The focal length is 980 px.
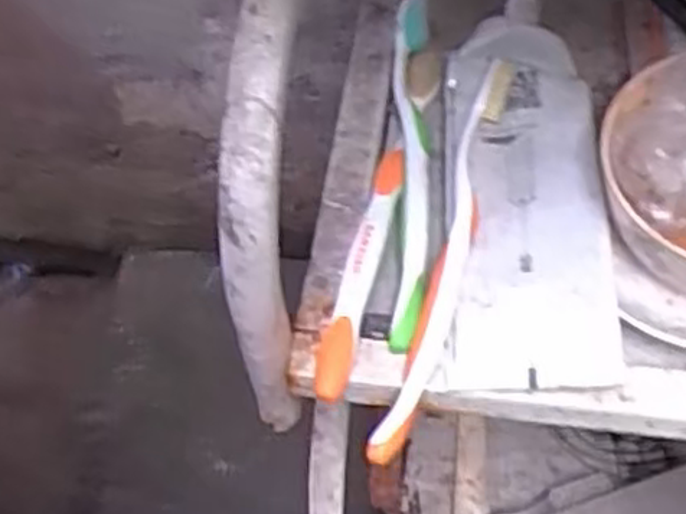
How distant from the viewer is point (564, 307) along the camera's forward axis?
0.36 metres

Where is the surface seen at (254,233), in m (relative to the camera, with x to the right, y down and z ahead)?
(-0.028, -0.007, 0.304)

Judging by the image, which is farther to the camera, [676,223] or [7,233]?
[7,233]

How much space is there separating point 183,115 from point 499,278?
437 millimetres

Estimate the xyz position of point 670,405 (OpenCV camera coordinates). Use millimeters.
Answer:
(113, 51, 345)

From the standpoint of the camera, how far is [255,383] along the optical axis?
0.36m

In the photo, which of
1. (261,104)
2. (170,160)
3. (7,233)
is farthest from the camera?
(7,233)

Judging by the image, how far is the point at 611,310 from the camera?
0.36m

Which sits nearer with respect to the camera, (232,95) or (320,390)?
(232,95)

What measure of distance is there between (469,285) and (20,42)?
0.45 m

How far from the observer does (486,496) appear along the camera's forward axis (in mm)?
620

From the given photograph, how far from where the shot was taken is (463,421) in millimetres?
643

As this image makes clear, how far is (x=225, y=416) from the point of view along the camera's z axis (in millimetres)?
809

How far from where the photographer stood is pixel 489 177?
1.317 ft

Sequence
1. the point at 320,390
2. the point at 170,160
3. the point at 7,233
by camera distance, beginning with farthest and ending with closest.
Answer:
the point at 7,233
the point at 170,160
the point at 320,390

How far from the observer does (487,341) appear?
0.36 metres

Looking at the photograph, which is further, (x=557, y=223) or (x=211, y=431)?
(x=211, y=431)

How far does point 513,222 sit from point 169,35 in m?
0.38

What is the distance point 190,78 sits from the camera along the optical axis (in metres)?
0.72

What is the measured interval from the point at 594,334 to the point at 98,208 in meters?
0.60

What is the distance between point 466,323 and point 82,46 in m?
0.44

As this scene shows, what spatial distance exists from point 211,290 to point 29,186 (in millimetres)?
183

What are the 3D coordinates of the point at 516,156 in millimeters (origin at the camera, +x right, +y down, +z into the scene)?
(71, -41, 404)
